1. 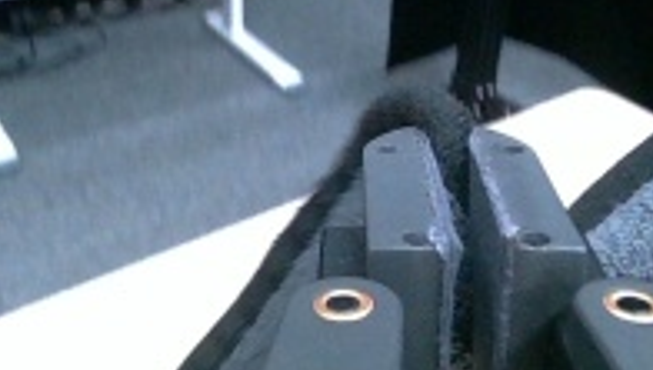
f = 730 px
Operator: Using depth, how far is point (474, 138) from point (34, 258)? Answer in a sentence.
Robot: Between point (474, 138) and point (34, 258), the distance is 1.49 metres.
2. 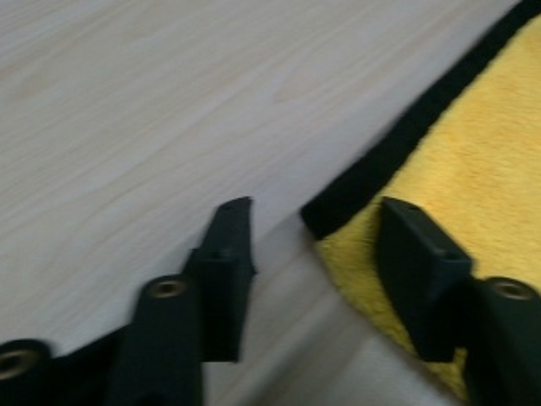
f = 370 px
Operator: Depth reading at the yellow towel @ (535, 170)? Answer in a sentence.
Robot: The estimated depth of the yellow towel @ (535, 170) from the camera is 0.11 metres.
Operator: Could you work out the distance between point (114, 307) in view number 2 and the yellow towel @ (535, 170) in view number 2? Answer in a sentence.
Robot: In the real scene, point (114, 307) in view number 2 and the yellow towel @ (535, 170) in view number 2 are separated by 0.13 metres, point to point.
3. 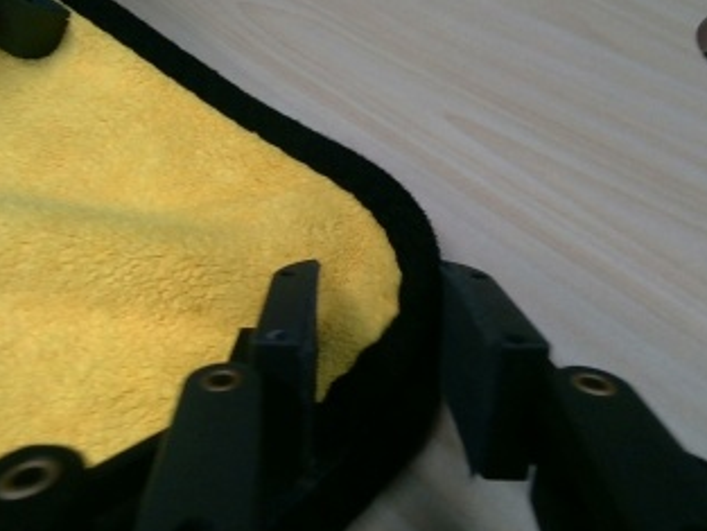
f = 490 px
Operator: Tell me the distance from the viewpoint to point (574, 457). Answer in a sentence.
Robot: The estimated depth of point (574, 457) from the camera is 0.06 metres.
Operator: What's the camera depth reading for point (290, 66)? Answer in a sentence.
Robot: From where the picture was taken, point (290, 66) is about 0.17 metres away.
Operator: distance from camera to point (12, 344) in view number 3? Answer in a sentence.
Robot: The depth of point (12, 344) in view number 3 is 0.09 metres.
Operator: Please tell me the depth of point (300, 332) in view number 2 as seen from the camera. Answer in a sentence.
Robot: Point (300, 332) in view number 2 has a depth from the camera of 0.10 metres.
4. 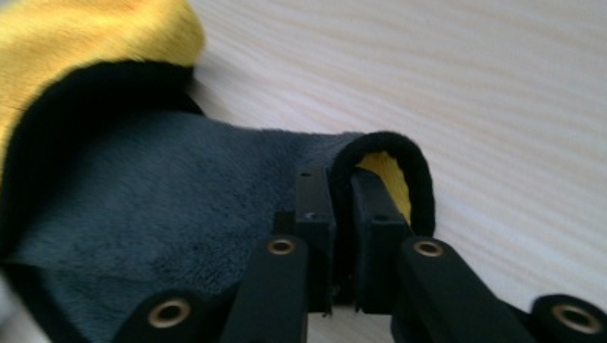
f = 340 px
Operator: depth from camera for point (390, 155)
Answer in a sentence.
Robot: By my estimate, point (390, 155) is 0.11 metres from the camera.
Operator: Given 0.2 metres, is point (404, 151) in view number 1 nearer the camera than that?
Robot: yes
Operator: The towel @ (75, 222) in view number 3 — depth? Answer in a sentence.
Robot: The towel @ (75, 222) in view number 3 is at a depth of 0.10 metres.
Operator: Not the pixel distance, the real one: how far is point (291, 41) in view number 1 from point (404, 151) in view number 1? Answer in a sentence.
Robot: A straight line from point (291, 41) in view number 1 to point (404, 151) in view number 1 would be 2.24 metres long.
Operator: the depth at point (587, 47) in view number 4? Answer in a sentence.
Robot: Along the camera's viewing axis, point (587, 47) in view number 4 is 0.19 metres out.
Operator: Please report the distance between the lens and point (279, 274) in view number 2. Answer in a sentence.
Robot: The estimated depth of point (279, 274) in view number 2 from the camera is 0.11 metres.
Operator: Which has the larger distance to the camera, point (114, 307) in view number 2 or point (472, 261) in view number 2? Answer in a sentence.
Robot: When point (114, 307) in view number 2 and point (472, 261) in view number 2 are compared by camera distance, the farther is point (114, 307) in view number 2.
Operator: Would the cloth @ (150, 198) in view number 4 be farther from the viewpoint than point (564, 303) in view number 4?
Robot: yes
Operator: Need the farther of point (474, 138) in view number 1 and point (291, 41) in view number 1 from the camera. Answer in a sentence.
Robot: Ranking point (474, 138) in view number 1 and point (291, 41) in view number 1 by depth, the farther comes out as point (291, 41) in view number 1.
